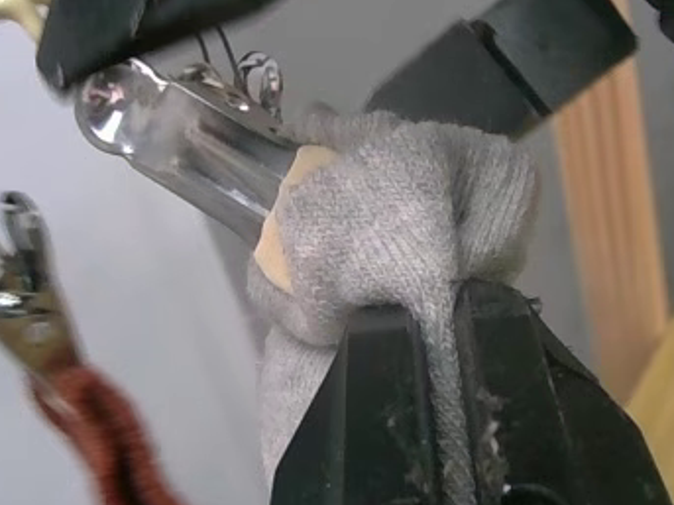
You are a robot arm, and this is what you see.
From the lens, the light grey knit sock @ [392, 223] is about 9.1 centimetres away.
Of the point at [417, 403] and the point at [663, 392], the one with the larger depth is the point at [663, 392].
The point at [423, 254] and the point at [360, 360] are 1.6 centimetres apart.
The point at [423, 254] is at a depth of 8.9 centimetres.
The straight-line distance between the light grey knit sock @ [392, 223] and the point at [384, 356] is 1.8 centimetres.
Going straight from the point at [370, 209] to the point at [399, 162] covers 0.7 centimetres.
The distance from the camera to the point at [384, 356] comes out to 8.0 centimetres.
As far as I can tell, the point at [370, 209] is 9.3 centimetres from the camera.
